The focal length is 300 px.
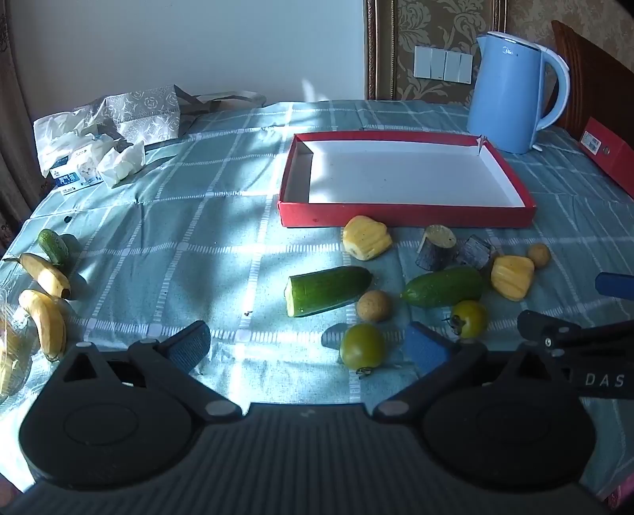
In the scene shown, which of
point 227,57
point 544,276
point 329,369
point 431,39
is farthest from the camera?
point 227,57

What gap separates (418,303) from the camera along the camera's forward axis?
23.3 cm

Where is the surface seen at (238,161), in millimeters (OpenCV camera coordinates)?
(-110, -143, 447)

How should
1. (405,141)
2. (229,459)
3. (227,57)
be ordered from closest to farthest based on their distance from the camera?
(229,459), (405,141), (227,57)

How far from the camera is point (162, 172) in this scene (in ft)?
1.476

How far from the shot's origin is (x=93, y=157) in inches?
16.85

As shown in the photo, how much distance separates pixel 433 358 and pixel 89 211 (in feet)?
1.715

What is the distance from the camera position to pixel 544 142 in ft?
1.635

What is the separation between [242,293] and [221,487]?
236 mm

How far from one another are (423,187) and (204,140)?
411 mm

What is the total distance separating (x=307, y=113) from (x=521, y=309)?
54.1 cm

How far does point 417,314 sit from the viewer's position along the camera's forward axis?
0.240 meters

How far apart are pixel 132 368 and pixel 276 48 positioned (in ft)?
2.671

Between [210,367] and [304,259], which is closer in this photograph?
[210,367]

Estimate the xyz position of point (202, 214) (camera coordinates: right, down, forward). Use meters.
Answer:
(-0.132, -0.046, 0.353)

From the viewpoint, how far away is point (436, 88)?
0.659m

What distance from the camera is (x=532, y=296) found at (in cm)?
23.7

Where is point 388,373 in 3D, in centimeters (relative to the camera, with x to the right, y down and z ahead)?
(6.1, 9.2, 20.4)

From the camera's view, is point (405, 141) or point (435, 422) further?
point (405, 141)

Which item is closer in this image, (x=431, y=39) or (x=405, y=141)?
(x=405, y=141)

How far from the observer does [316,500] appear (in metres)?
0.035

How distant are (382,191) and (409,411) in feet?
1.081

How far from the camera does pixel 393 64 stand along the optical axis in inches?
24.38
